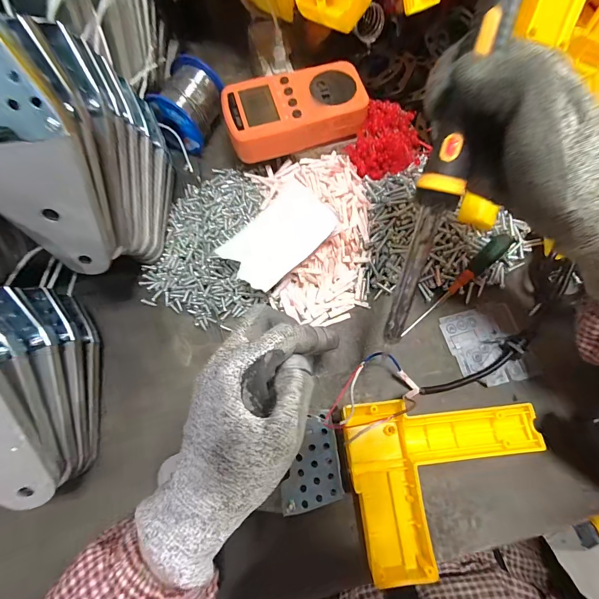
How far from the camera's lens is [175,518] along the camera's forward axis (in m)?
0.179

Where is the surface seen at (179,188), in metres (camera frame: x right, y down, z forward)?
(-0.123, -0.114, 0.337)

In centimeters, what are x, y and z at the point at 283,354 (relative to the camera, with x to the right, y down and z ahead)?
(-1.0, 3.3, 20.0)

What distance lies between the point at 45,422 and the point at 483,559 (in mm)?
487

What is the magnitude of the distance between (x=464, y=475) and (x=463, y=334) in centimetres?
11.6

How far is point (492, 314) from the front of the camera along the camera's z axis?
0.307 meters

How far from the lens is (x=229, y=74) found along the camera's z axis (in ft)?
1.297

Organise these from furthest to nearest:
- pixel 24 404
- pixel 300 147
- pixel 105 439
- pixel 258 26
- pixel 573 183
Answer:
pixel 258 26, pixel 300 147, pixel 105 439, pixel 24 404, pixel 573 183

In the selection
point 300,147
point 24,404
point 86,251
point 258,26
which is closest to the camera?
point 24,404

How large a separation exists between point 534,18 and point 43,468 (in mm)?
500

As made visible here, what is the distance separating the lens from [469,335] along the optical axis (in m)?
0.298

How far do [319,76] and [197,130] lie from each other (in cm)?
12.6

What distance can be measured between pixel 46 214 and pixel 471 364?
0.333 meters

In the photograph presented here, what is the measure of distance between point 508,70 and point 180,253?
0.876 ft

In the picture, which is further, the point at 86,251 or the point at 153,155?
the point at 153,155

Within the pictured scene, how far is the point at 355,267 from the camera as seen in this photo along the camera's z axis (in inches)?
12.05

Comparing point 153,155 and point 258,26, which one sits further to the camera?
point 258,26

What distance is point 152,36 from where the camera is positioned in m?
0.322

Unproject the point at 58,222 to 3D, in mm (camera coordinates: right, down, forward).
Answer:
(-145, -46, 198)

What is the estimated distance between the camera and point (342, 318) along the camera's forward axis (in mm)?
301

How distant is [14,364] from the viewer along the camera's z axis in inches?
7.56

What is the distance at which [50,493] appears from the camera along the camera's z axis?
203 millimetres

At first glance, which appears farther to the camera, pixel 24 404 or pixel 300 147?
pixel 300 147
